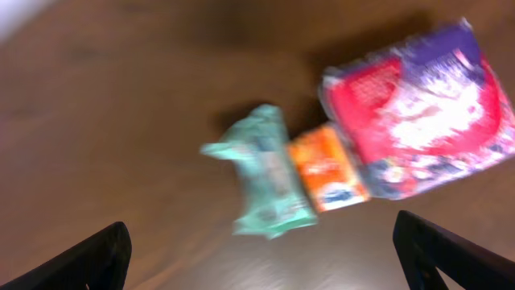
1. How far is the orange packet seen at (327, 171) to the mint packet seen at (251, 145)?
0.076 m.
2. I'd like to know the width of the orange packet seen at (327, 171).
0.049 m.
3. Guess the length of the orange packet seen at (327, 171).
0.078 m.
4. Find the depth of the orange packet seen at (327, 171).
0.246 m.
